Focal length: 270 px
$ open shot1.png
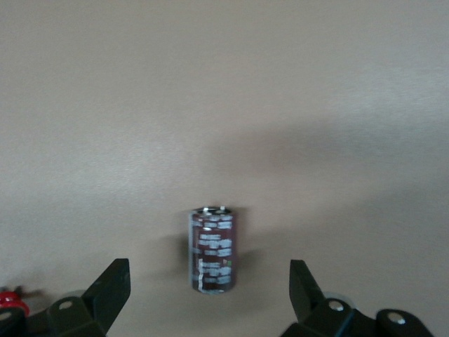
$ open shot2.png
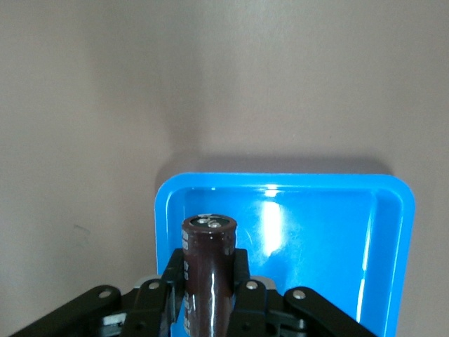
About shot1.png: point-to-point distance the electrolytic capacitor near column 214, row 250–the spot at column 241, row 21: 0.145 m
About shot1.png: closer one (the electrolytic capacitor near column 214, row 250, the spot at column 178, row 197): the electrolytic capacitor near column 214, row 250
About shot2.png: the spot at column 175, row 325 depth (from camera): 0.311 m
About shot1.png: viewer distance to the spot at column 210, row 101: 0.180 m
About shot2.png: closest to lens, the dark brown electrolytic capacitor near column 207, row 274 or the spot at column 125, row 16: the dark brown electrolytic capacitor near column 207, row 274
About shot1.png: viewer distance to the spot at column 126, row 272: 0.148 m
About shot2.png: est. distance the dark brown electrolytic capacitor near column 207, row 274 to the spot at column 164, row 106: 0.199 m
